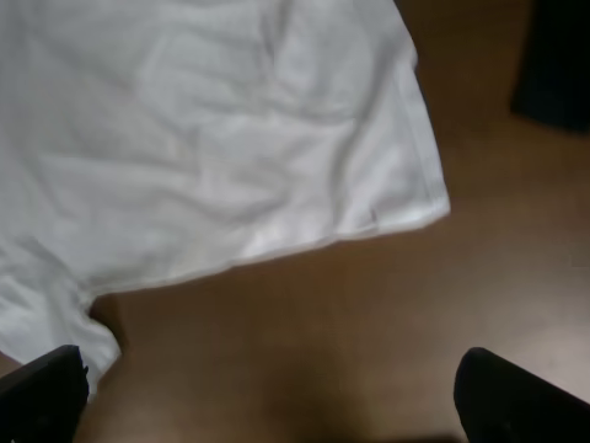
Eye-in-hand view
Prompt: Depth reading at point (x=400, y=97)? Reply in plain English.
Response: I'd say 42.4 cm.

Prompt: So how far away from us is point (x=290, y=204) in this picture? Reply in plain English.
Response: About 42.8 cm.

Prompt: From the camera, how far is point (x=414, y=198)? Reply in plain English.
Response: The depth is 42.2 cm.

